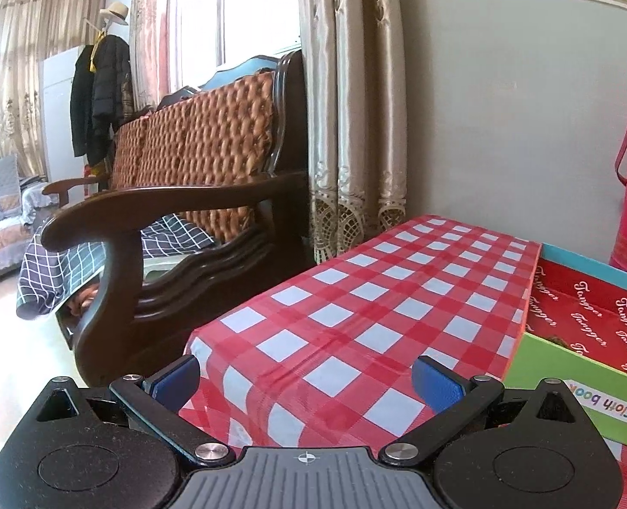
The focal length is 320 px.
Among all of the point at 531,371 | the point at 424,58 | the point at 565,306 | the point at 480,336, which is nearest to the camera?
the point at 531,371

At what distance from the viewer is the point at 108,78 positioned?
1.49 m

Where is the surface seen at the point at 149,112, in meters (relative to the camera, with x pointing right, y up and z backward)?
(-0.838, 0.755, -1.411)

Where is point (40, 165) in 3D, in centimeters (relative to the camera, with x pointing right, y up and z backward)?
(-243.4, 86.9, -206.1)

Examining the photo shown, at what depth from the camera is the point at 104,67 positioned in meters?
1.47

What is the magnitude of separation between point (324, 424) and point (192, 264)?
0.56 metres

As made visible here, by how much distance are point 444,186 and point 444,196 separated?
0.02m

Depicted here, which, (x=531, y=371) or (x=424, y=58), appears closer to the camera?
(x=531, y=371)

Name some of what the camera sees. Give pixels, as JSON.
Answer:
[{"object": "cardboard box", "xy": [581, 356]}]

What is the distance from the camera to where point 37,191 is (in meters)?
1.54

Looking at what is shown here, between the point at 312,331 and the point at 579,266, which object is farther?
the point at 579,266

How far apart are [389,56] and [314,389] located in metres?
0.63

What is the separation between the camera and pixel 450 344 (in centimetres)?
26.0

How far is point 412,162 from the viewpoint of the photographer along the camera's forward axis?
691mm

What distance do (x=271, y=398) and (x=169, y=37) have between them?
1987 mm

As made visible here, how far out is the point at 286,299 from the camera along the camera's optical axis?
338 millimetres

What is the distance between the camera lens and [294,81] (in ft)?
2.29

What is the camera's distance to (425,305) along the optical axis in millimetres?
323
